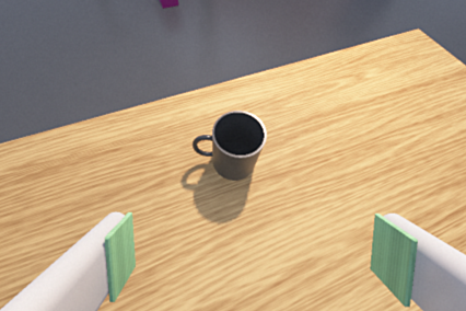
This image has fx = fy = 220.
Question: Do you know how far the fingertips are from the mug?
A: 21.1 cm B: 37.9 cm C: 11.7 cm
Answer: B

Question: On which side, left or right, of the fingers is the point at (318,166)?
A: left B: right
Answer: B

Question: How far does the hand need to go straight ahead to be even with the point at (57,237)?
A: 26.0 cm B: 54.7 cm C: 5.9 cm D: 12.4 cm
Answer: A

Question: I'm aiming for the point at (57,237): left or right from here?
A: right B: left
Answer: B

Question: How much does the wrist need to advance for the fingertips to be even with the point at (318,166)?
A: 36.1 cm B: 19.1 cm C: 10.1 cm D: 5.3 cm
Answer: A

